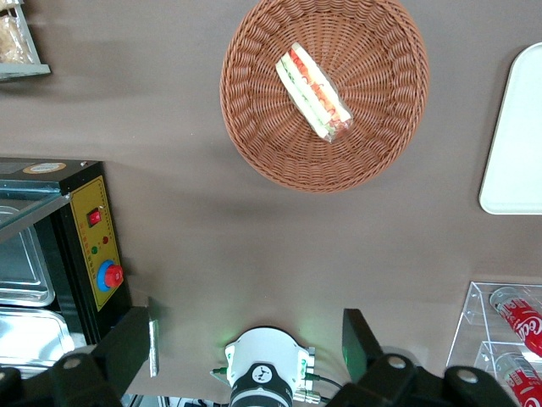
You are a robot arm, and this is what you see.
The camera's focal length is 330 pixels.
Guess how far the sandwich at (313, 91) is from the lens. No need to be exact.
About 17 inches.

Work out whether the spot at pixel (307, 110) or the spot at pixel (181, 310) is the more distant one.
The spot at pixel (181, 310), it's more distant.

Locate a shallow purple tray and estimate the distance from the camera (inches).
I can't answer that: there isn't a shallow purple tray in the photo.

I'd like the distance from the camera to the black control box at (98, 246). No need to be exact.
23 inches or so.

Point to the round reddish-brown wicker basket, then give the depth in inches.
(254, 144), 20 inches

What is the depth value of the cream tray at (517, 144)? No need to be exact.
Maybe 21 inches.

